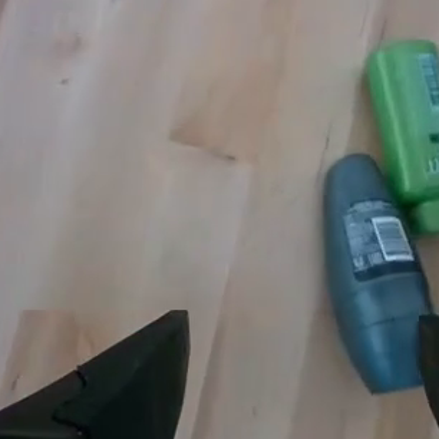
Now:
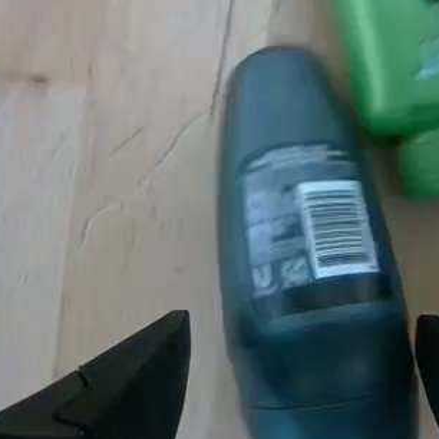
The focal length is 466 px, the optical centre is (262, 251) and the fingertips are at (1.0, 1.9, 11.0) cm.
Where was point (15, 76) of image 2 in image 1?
[219, 155]
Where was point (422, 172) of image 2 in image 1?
[426, 221]
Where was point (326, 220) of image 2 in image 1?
[387, 235]
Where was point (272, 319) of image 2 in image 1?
[365, 281]
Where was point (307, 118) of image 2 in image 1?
[373, 188]
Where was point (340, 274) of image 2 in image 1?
[397, 259]
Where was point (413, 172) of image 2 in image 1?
[421, 221]
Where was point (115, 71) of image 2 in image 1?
[268, 158]
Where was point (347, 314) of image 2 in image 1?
[402, 277]
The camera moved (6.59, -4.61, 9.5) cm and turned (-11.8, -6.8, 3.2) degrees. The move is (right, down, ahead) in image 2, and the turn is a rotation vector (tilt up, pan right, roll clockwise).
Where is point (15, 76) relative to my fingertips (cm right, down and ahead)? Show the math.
Match in image 1: (219, 155)
Lens distortion: small
Without the rotation = (219, 155) rotated by (11.8, 6.8, -3.2) degrees = (265, 51)
Shift in x = 265 - 15 = 250 px
Pixels from centre = 265 - 262 = 3 px
Depth = (focal length * move right - pixels from centre * move ahead) / shift = (466 * 6.59 - 3 * 9.5) / 250 = (3070.94 - 28.5) / 250 = 3042.44 / 250 = 12.2 cm
Right of the camera = (x - centre x) * depth / focal length = (15 - 262) * 12.2 / 466 = -6.5 cm
Down from the camera = (y - centre y) * depth / focal length = (76 - 251) * 12.2 / 466 = -4.6 cm
Offset = (right, down, depth) - fingertips = (-6.5, -4.6, 12.2) - (1.0, 1.9, 11.0) = (-7.5, -6.5, 1.2) cm
Between the fingers? no
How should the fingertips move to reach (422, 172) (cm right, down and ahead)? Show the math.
Match in image 1: (426, 221)
Lens distortion: small
Without the rotation = (426, 221) rotated by (11.8, 6.8, -3.2) degrees = (494, 106)
Shift in x = 494 - 422 = 72 px
Pixels from centre = 494 - 262 = 232 px
Depth = (focal length * move right - pixels from centre * move ahead) / shift = (466 * 6.59 - 232 * 9.5) / 72 = (3070.94 - 2204) / 72 = 866.94 / 72 = 12.0 cm
Right of the camera = (x - centre x) * depth / focal length = (422 - 262) * 12.0 / 466 = 4.1 cm
Down from the camera = (y - centre y) * depth / focal length = (172 - 251) * 12.0 / 466 = -2.0 cm
Offset = (right, down, depth) - fingertips = (4.1, -2.0, 12.0) - (1.0, 1.9, 11.0) = (3.1, -3.9, 1.0) cm
Between the fingers? no
